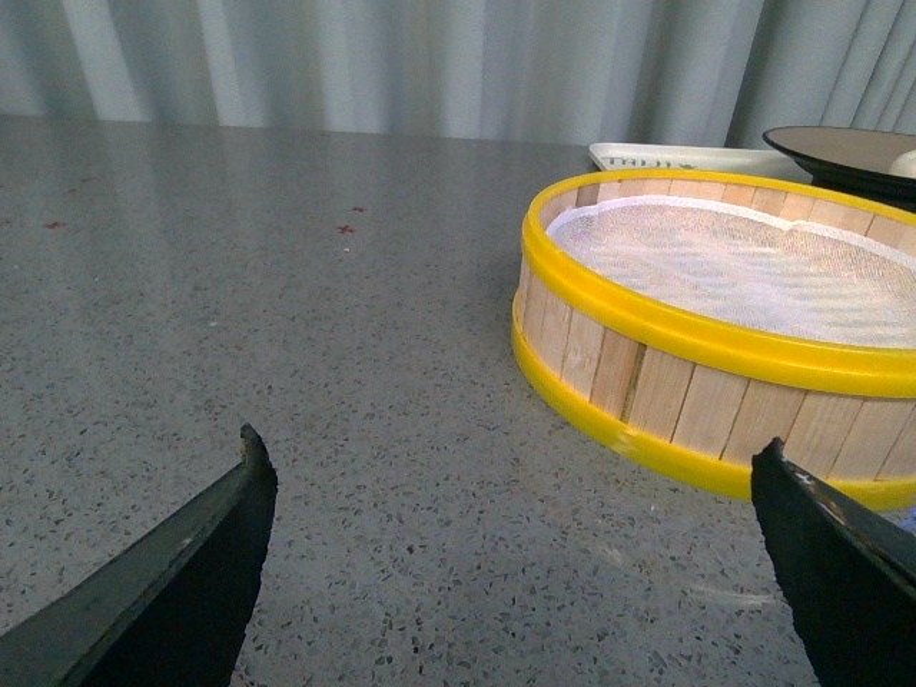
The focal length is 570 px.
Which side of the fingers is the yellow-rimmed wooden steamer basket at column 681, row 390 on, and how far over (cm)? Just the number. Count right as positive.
7.1

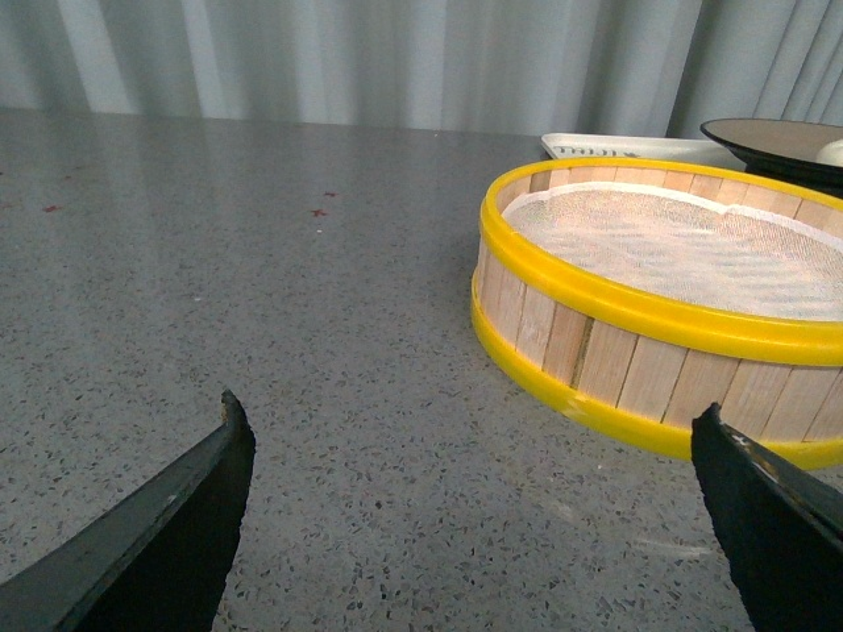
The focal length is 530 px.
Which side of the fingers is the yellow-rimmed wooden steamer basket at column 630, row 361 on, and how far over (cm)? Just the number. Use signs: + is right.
7.2

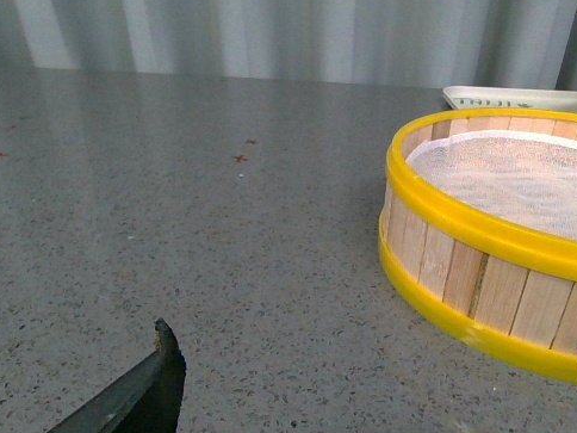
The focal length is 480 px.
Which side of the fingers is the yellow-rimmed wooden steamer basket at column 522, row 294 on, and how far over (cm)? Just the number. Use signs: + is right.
7.1

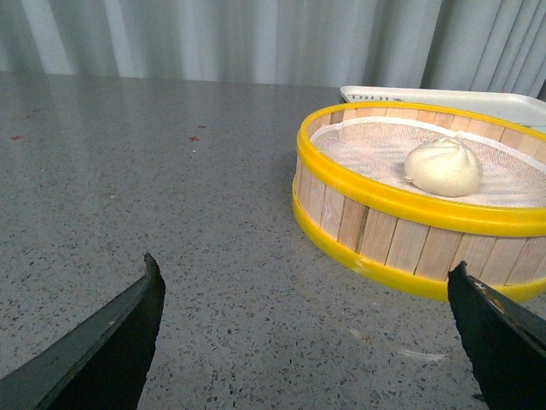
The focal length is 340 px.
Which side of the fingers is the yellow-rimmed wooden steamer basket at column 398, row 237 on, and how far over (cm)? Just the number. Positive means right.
6.5

